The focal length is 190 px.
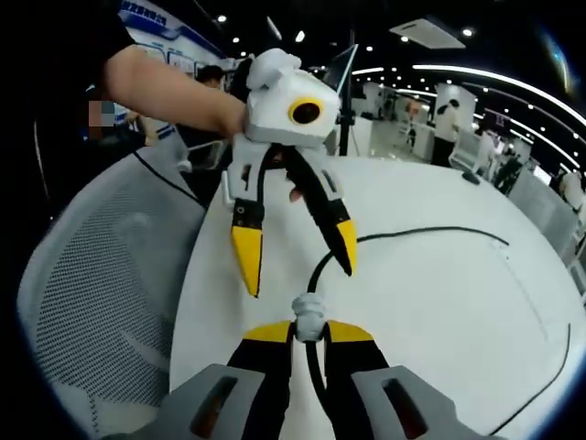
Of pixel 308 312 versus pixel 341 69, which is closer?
pixel 308 312

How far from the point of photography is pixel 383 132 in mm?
4801

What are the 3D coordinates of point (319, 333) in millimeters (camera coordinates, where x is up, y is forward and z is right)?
(-64, 105, 11)

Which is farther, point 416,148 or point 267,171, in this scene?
point 416,148

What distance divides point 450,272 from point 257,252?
0.291m

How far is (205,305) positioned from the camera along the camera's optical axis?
0.640 feet

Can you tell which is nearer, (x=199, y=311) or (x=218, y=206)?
(x=199, y=311)

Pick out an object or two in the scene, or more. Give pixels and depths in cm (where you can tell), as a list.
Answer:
- cable (412, 231)
- mesh office chair (100, 275)
- gland (309, 313): 11.5 cm

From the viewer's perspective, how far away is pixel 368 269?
0.247 metres

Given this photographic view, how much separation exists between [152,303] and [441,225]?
0.521 metres

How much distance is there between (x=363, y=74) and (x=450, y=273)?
6.362m

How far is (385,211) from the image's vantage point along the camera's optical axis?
14.36 inches

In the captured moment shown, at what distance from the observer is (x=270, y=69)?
11.8 cm

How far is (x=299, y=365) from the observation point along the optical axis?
15.1cm

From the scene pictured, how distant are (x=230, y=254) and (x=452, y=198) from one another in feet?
1.970

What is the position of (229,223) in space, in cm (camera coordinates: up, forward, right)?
(0.8, 31.9, -12.2)

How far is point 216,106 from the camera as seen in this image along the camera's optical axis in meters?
0.203

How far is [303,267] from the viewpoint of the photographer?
25.0 cm
